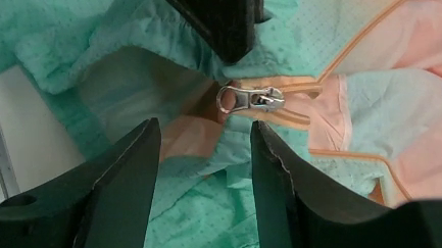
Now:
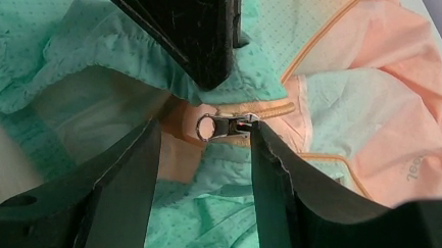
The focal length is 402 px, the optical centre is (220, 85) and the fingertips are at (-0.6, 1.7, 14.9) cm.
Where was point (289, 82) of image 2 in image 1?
[328, 79]
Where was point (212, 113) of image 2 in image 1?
[234, 86]
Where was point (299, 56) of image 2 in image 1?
[340, 54]
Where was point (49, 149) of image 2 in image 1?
[92, 133]
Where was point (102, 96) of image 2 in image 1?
[143, 86]
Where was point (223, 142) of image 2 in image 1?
[244, 115]
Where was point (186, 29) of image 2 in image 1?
[209, 3]
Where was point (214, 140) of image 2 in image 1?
[235, 112]
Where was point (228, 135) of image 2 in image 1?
[249, 107]
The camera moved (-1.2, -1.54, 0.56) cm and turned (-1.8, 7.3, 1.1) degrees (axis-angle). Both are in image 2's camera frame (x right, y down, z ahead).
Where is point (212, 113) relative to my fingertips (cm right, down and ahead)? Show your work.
In image 1: (234, 86)
Lens distortion: small
Corrected for the turn = (234, 86) rotated by (1.8, -7.3, -1.1) degrees = (183, 74)
Shift in y = 74 - 113 = -39 px
Pixels from centre = 74 - 85 = -11 px
Depth = (focal length * move down - pixels from centre * move ahead) / shift = (402 * (-1.54) - (-11) * 0.56) / (-39) = (-619.08 - (-6.16)) / (-39) = -612.92 / (-39) = 15.7 cm
Right of the camera = (x - centre x) * depth / focal length = (212 - 220) * 15.7 / 402 = -0.3 cm
Down from the camera = (y - centre y) * depth / focal length = (113 - 85) * 15.7 / 402 = 1.1 cm
Offset = (right, down, depth) - fingertips = (-0.3, 1.1, 15.7) - (-0.6, 1.7, 14.9) = (0.3, -0.6, 0.8) cm
Between the fingers? maybe
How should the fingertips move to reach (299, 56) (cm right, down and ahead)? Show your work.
In image 1: (340, 54)
Lens distortion: small
Corrected for the turn = (340, 54) rotated by (1.8, -7.3, -1.1) degrees = (286, 41)
Shift in y = 41 - 56 = -15 px
Pixels from centre = 41 - 85 = -44 px
Depth = (focal length * move down - pixels from centre * move ahead) / shift = (402 * (-1.54) - (-44) * 0.56) / (-15) = (-619.08 - (-24.64)) / (-15) = -594.44 / (-15) = 39.6 cm
Right of the camera = (x - centre x) * depth / focal length = (299 - 220) * 39.6 / 402 = 7.8 cm
Down from the camera = (y - centre y) * depth / focal length = (56 - 85) * 39.6 / 402 = -2.9 cm
Offset = (right, down, depth) - fingertips = (7.8, -2.9, 39.6) - (-0.6, 1.7, 14.9) = (8.4, -4.6, 24.7) cm
Between the fingers? no
